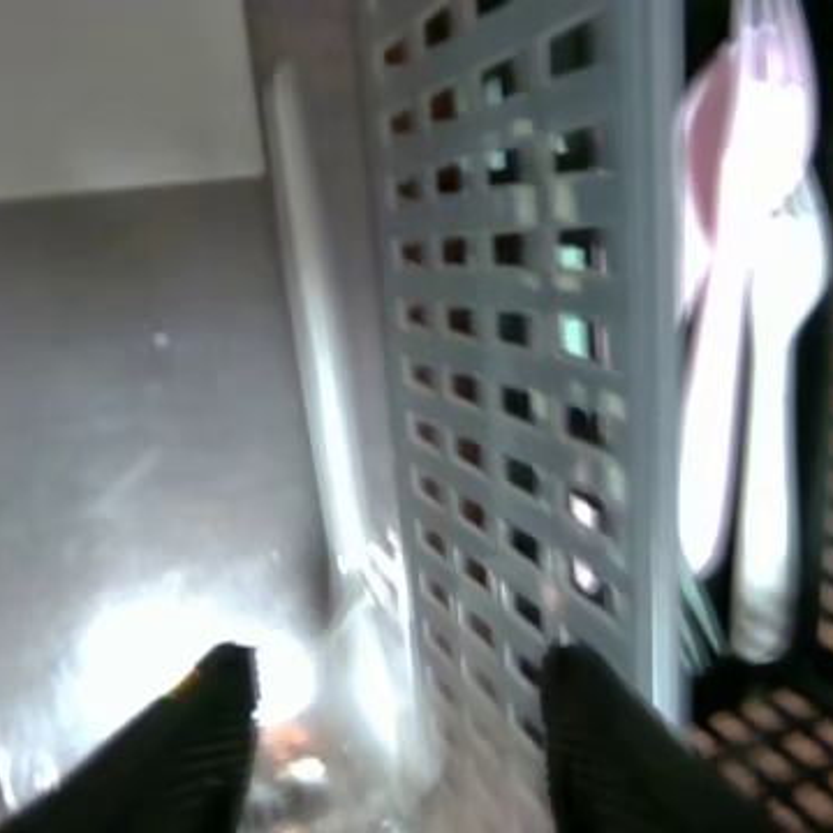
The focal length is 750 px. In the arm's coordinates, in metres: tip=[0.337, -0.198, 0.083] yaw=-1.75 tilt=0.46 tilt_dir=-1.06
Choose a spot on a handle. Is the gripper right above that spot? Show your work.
Handle: at (762, 625)
Spot straight below the gripper: (248, 500)
Offset right in the image ≈ 0.154 m
Offset up in the image ≈ -0.051 m
Image right, in the arm's axes = (cos(yaw), sin(yaw)) = (cos(-1.75), sin(-1.75)) = (-0.178, -0.984)
Image up, in the arm's axes = (-sin(yaw), cos(yaw)) = (0.984, -0.178)
Move = offset right * image right + offset up * image up = 0.154 * (-0.178, -0.984) + (-0.051) * (0.984, -0.178) = (-0.078, -0.142) m
Goal = tip + move = (0.337, -0.198) + (-0.078, -0.142) = (0.259, -0.340) m
Distance to move = sqrt((-0.078)^2 + (-0.142)^2) = 0.162 m
Lined up (within 0.02 m)? 0.162 >= 0.02, so no
